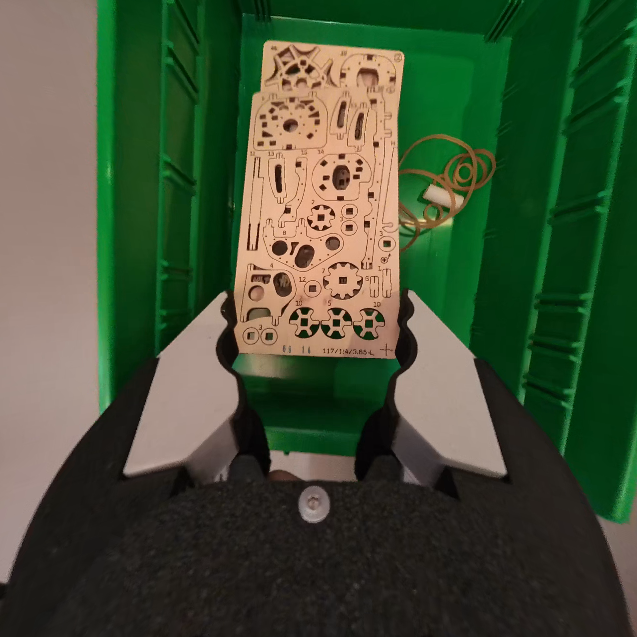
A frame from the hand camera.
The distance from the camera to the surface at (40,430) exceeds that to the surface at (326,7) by 3.8cm.
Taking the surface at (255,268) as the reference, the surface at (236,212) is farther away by 4.4cm.
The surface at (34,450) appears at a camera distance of 21.2cm.
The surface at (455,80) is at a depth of 18.4cm.
